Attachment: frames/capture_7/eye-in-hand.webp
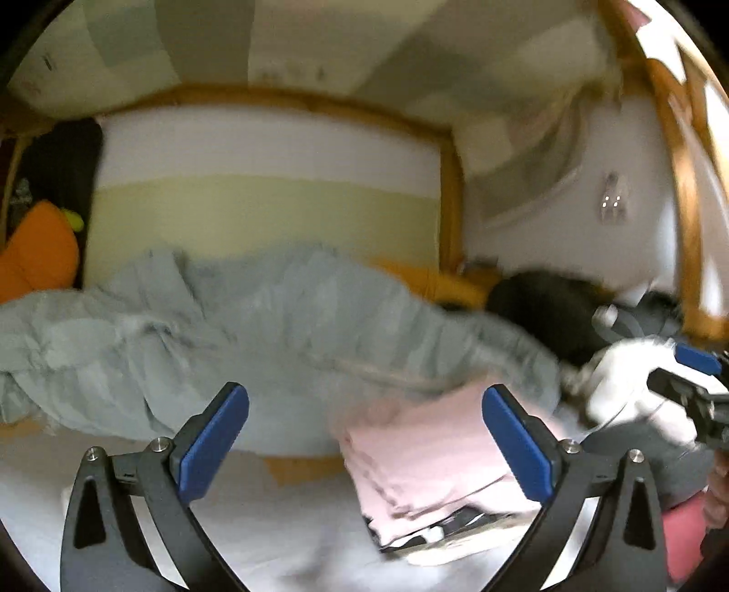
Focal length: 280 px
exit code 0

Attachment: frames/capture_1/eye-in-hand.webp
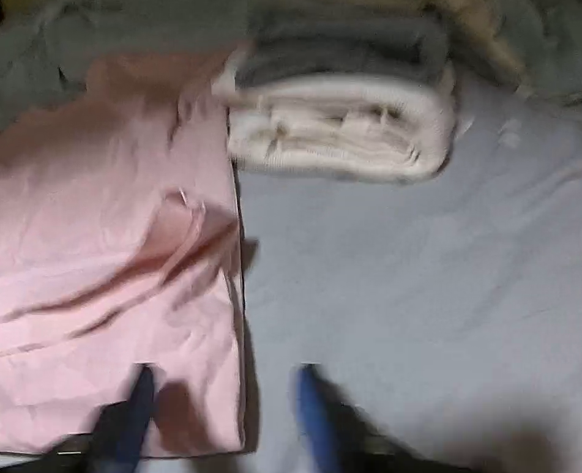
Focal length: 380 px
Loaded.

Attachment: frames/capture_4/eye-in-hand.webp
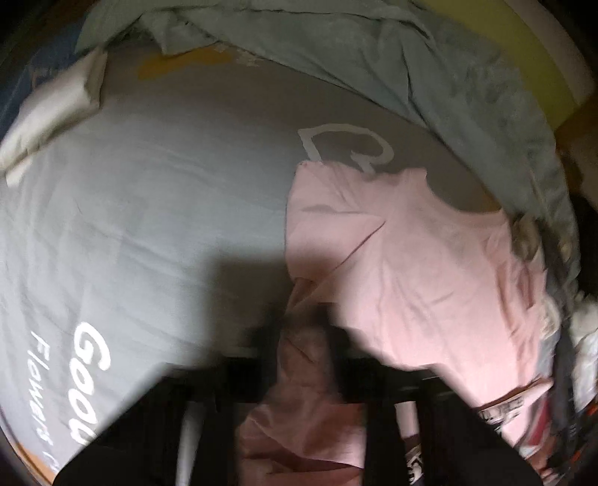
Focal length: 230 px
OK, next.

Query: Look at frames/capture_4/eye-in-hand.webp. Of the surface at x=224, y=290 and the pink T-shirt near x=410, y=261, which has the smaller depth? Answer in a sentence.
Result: Between the surface at x=224, y=290 and the pink T-shirt near x=410, y=261, the lens is nearest to the surface at x=224, y=290.
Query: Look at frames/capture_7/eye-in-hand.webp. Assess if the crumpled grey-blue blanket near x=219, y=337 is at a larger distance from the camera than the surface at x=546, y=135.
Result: No.
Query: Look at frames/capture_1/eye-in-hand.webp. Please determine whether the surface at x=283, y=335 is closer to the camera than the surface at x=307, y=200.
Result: Yes.
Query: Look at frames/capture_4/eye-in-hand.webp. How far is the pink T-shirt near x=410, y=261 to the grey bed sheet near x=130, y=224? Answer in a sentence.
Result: The grey bed sheet near x=130, y=224 lies at a distance from the pink T-shirt near x=410, y=261 of about 23.0 centimeters.
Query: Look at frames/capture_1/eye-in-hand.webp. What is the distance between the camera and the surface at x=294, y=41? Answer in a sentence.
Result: Judging by eye, the surface at x=294, y=41 is 23.6 centimeters from the camera.
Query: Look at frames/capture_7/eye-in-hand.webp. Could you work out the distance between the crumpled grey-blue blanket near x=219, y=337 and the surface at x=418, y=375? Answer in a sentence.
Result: Going straight from the crumpled grey-blue blanket near x=219, y=337 to the surface at x=418, y=375 covers 41.4 centimeters.
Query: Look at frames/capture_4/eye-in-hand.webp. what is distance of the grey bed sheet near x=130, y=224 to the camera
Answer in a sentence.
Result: The picture puts the grey bed sheet near x=130, y=224 at a depth of 13.3 centimeters.
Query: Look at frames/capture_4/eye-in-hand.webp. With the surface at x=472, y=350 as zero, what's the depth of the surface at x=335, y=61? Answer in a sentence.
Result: The front-to-back separation from the surface at x=472, y=350 back to the surface at x=335, y=61 is 9.4 centimeters.
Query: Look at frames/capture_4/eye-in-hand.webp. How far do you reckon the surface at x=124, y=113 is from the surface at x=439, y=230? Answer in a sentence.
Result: The distance from the surface at x=124, y=113 to the surface at x=439, y=230 is 36.7 centimeters.
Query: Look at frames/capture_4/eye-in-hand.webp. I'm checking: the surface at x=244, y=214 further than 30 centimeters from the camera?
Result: No.
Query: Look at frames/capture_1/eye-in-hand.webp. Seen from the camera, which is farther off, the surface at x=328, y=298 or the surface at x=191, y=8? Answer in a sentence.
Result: Of the two, the surface at x=328, y=298 and the surface at x=191, y=8, the farther is the surface at x=191, y=8.
